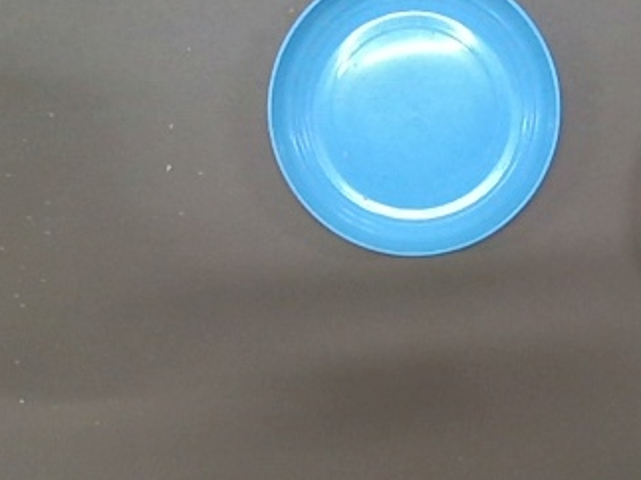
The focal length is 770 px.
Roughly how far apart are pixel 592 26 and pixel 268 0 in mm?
228

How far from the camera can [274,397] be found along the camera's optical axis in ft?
1.943

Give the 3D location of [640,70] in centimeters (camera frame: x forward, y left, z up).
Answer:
(52.1, -22.6, 12.0)

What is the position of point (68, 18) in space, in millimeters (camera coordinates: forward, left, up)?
(558, 176, 156)

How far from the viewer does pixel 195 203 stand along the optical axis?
0.572m

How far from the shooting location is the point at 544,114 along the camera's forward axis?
0.516 metres

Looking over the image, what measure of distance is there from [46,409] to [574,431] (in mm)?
403

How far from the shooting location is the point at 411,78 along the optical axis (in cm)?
53.2

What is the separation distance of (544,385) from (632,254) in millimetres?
118

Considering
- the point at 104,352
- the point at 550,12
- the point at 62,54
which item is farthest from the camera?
the point at 104,352

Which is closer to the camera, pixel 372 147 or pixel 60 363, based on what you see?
pixel 372 147

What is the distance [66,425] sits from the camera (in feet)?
2.012

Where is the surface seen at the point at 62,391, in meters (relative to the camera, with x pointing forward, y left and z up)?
(0.608, 0.194, -0.115)

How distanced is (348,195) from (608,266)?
19.8 cm

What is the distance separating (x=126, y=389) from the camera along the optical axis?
603 millimetres

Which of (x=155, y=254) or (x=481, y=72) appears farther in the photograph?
(x=155, y=254)

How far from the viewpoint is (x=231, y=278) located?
579mm

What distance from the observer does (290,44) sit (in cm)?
52.2

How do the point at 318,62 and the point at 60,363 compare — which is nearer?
the point at 318,62

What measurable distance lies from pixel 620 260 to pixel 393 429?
21.2cm

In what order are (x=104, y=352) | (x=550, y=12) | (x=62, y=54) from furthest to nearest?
(x=104, y=352), (x=62, y=54), (x=550, y=12)

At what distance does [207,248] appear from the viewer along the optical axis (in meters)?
0.577

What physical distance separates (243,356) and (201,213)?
0.366 ft
